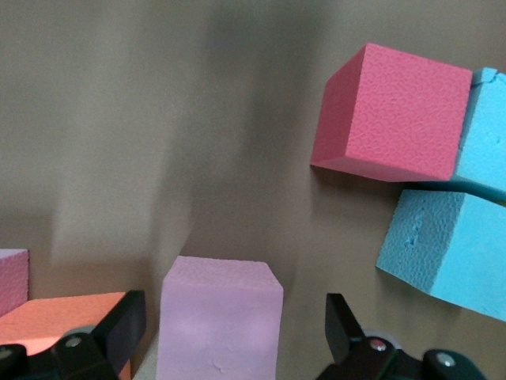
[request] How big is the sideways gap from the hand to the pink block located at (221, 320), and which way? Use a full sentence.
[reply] The sideways correction needed to align the end effector with the pink block located at (221, 320) is 0.6 cm to the left.
